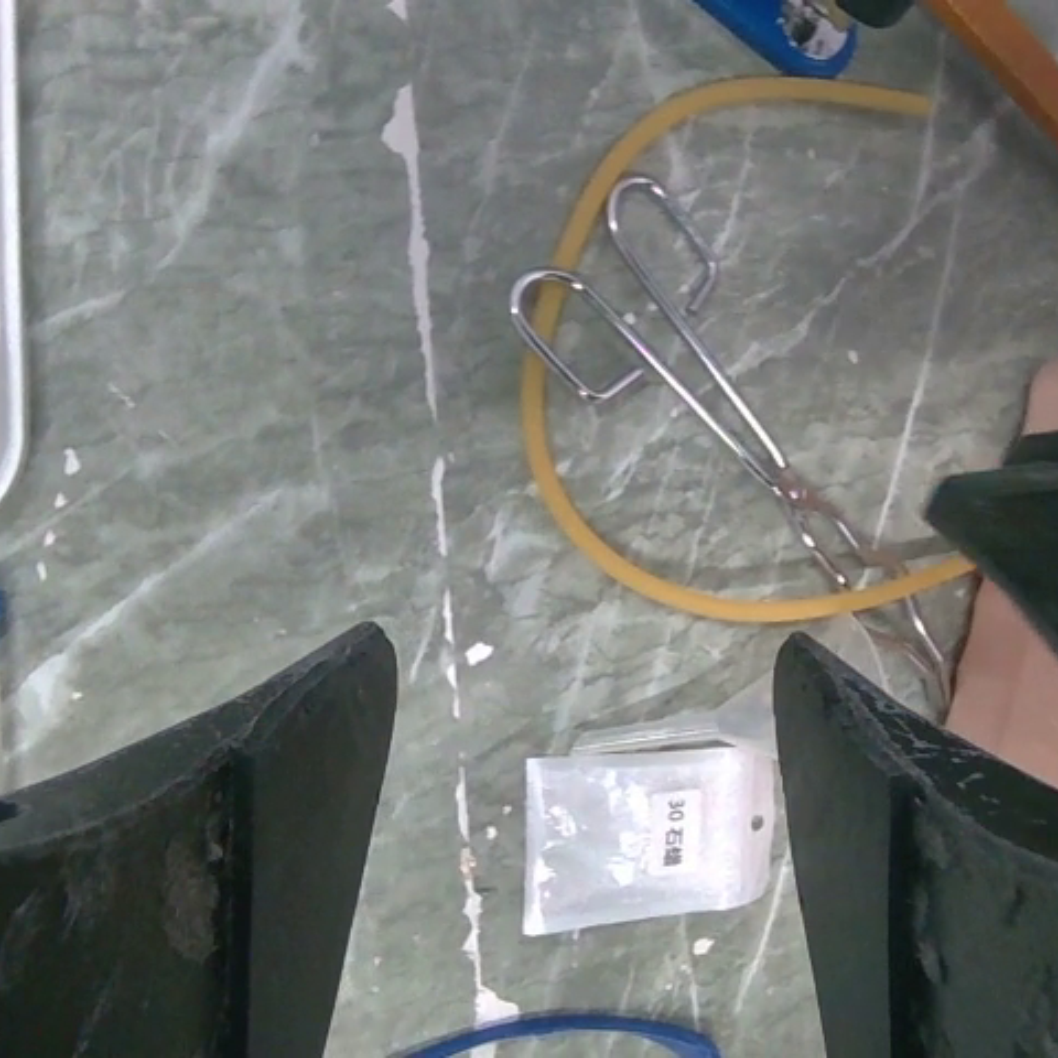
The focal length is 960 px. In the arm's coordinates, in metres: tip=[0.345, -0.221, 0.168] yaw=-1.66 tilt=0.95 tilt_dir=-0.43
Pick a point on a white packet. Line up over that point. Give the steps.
White packet: pixel (646, 821)
Going straight down, the gripper lands at: (384, 583)
Gap right in the image ≈ 0.090 m
Gap up in the image ≈ -0.083 m
Image right, in the arm's axes = (cos(yaw), sin(yaw)) = (cos(-1.66), sin(-1.66)) = (-0.089, -0.996)
Image up, in the arm's axes = (-sin(yaw), cos(yaw)) = (0.996, -0.089)
Move = gap right · image right + gap up · image up = 0.090 · (-0.089, -0.996) + (-0.083) · (0.996, -0.089) = (-0.091, -0.082) m
New position = tip + move = (0.345, -0.221) + (-0.091, -0.082) = (0.254, -0.303) m
Distance to move = √((-0.091)² + (-0.082)²) = 0.122 m
Already lined up (within 0.02 m)? 0.122 ≥ 0.02, so no
